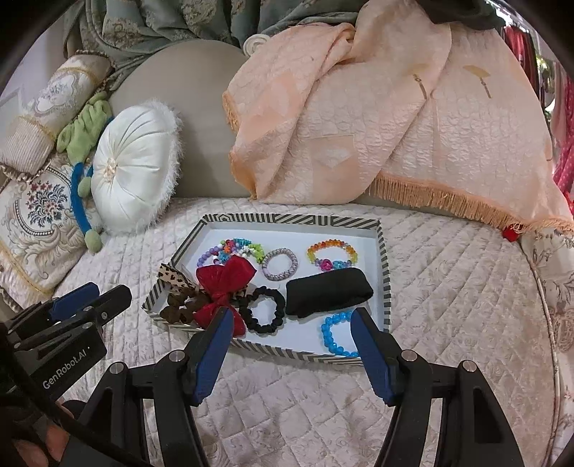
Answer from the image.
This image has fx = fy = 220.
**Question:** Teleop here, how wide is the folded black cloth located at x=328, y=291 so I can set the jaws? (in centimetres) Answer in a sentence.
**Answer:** The physical width of the folded black cloth located at x=328, y=291 comes out to 4.9 centimetres.

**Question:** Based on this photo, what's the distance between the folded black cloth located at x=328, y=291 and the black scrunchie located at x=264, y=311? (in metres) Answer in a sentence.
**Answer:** Going straight from the folded black cloth located at x=328, y=291 to the black scrunchie located at x=264, y=311 covers 0.090 metres.

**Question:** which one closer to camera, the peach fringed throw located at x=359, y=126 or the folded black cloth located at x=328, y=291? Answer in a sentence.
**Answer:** Looking at the peach fringed throw located at x=359, y=126 and the folded black cloth located at x=328, y=291, the camera sits closer to the folded black cloth.

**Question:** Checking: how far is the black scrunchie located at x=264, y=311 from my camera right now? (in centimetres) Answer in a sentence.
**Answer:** The range from the camera to the black scrunchie located at x=264, y=311 is 28.7 centimetres.

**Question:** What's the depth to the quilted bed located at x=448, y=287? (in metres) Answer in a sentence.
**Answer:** The estimated depth of the quilted bed located at x=448, y=287 from the camera is 0.267 metres.

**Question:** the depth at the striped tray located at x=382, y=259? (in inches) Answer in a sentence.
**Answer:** Measured from the camera, the striped tray located at x=382, y=259 is 11.6 inches away.

